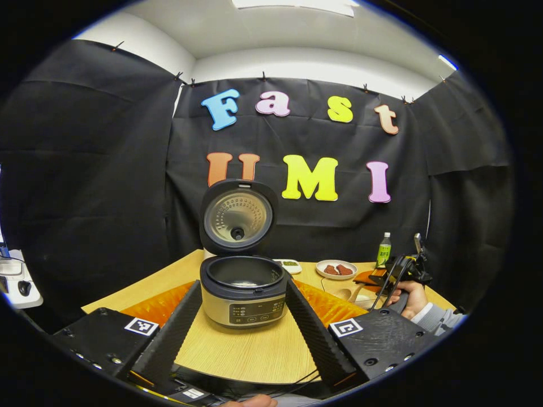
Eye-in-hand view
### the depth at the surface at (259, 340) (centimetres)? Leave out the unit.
27.8

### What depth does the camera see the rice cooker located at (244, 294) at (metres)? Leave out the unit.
0.305

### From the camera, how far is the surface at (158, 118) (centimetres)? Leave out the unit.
79.8

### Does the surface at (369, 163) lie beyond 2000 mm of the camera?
No

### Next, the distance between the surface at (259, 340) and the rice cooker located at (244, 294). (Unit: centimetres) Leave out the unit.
13.8

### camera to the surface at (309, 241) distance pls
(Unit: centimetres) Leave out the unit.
97.9

